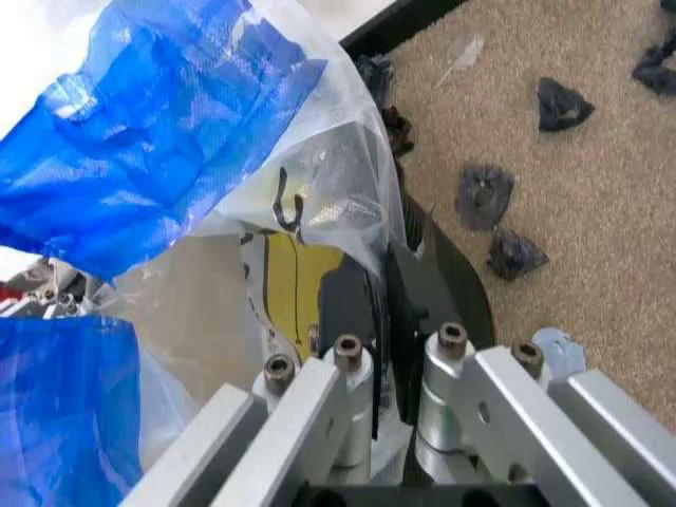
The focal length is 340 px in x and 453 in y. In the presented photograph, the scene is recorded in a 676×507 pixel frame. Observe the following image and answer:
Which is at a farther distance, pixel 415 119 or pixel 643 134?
pixel 415 119

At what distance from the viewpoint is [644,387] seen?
11.59 inches

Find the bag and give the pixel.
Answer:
[158, 137]

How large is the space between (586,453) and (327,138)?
0.097 meters

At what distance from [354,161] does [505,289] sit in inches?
11.61

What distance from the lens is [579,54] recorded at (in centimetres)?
37.2

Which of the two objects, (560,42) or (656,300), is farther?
(560,42)

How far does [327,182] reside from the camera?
0.122 metres

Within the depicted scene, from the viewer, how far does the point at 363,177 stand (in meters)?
0.123

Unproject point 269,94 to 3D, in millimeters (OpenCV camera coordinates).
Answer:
(-23, -42, 118)

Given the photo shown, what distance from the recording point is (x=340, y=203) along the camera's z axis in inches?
4.76

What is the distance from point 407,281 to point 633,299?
325 millimetres

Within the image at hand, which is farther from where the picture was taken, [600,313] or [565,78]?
[565,78]

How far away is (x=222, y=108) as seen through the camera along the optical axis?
0.380ft

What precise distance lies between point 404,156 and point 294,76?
13.34 inches

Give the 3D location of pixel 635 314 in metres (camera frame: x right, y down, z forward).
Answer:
(0.272, 0.040, 0.307)

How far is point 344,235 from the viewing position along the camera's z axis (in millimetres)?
118

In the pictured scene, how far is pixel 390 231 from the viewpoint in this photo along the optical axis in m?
0.124

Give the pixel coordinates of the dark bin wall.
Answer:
(471, 295)
